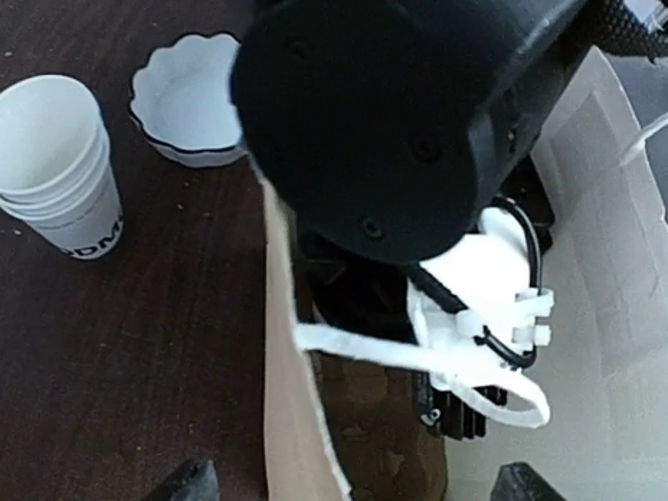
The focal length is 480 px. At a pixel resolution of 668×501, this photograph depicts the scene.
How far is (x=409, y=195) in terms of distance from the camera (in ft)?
0.272

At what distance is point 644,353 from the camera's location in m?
0.154

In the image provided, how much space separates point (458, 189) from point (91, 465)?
35.7 centimetres

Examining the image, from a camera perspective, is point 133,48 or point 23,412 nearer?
point 23,412

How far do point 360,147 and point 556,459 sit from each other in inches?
7.13

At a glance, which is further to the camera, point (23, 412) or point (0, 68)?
point (0, 68)

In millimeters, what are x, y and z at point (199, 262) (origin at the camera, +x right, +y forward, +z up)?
(-110, 385, -10)

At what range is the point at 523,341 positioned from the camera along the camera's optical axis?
0.163 metres

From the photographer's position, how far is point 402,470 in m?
0.334

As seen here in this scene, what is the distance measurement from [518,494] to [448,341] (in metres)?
0.080

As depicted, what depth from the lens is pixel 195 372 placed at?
13.92 inches

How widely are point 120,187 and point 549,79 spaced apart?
0.384 meters

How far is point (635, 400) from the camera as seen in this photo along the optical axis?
154mm

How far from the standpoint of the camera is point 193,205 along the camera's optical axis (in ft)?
1.320

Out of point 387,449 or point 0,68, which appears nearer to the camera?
point 387,449

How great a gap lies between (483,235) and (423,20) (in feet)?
0.420

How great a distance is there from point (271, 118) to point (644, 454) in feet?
0.559

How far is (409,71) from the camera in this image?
0.218 ft

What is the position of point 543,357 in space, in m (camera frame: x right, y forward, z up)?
(0.098, 0.210, -0.051)

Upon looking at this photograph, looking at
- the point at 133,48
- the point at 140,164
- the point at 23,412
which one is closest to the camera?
the point at 23,412

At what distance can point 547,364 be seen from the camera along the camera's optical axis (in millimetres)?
207

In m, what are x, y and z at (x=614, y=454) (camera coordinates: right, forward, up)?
(0.109, 0.158, -0.081)

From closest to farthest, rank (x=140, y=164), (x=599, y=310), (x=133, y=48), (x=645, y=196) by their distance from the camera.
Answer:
(x=645, y=196)
(x=599, y=310)
(x=140, y=164)
(x=133, y=48)
